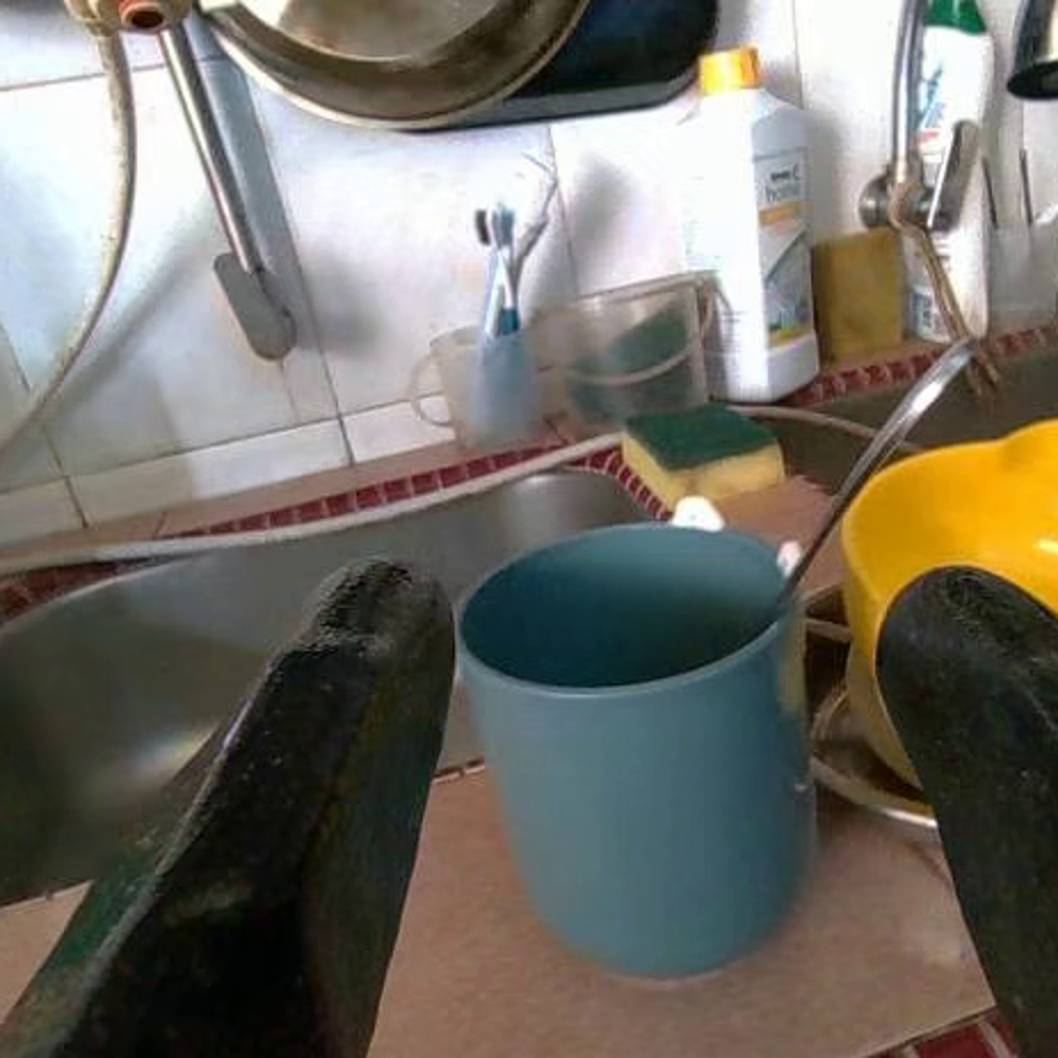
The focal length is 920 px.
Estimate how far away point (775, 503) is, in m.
0.493
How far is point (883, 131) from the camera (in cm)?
70.9
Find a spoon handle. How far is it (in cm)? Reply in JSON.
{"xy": [867, 467], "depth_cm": 19.0}
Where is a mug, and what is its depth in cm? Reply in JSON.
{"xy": [638, 734], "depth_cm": 18.6}
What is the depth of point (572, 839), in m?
0.202
